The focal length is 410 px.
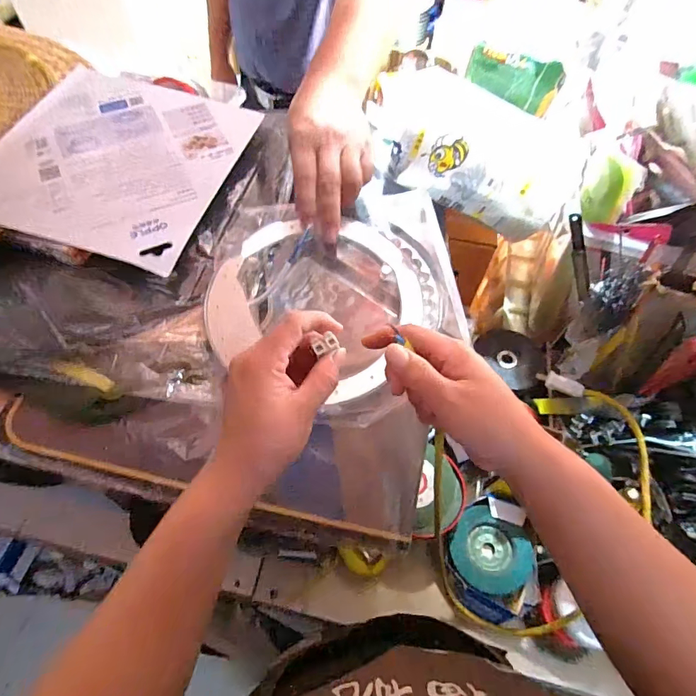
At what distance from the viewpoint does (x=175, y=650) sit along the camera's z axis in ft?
0.86

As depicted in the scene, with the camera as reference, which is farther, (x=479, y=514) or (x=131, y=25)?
(x=131, y=25)

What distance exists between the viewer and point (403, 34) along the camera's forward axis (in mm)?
2104

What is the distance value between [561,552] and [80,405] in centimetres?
40.0

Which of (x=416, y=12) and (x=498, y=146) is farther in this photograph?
(x=416, y=12)

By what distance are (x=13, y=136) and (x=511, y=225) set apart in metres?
0.59

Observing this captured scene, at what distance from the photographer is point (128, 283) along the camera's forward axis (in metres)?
0.41

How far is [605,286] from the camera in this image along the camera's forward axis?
418 millimetres

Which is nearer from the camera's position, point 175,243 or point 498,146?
point 175,243

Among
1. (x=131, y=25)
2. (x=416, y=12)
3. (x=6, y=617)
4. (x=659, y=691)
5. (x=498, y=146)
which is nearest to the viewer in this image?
(x=659, y=691)

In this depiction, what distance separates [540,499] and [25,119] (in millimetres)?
655

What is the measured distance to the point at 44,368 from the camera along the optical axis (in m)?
0.36

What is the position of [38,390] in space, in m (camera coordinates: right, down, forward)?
(-0.274, 0.037, 0.363)

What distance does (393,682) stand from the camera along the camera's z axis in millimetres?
227

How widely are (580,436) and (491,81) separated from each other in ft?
1.48

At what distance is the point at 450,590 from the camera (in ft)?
1.63

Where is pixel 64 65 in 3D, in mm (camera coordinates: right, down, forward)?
(-380, -378, 550)

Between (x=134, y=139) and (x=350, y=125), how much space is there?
0.820 feet

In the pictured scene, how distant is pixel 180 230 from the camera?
0.42 metres

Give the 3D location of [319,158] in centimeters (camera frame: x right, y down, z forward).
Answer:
(-2.9, -19.5, 42.1)

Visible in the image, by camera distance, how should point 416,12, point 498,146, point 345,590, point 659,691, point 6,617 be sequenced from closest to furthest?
point 659,691
point 498,146
point 345,590
point 6,617
point 416,12

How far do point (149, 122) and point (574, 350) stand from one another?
1.872ft

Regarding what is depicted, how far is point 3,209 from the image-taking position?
1.372 ft
